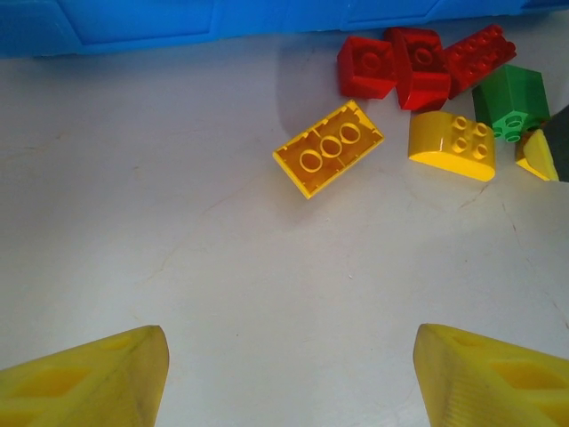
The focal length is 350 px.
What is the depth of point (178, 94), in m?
0.208
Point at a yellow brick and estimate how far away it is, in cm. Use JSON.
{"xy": [315, 157], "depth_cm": 19.5}
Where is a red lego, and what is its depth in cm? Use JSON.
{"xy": [476, 55], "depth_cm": 25.2}
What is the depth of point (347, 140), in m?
0.205
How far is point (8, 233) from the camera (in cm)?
16.6
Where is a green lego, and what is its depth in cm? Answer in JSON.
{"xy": [510, 100], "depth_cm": 23.4}
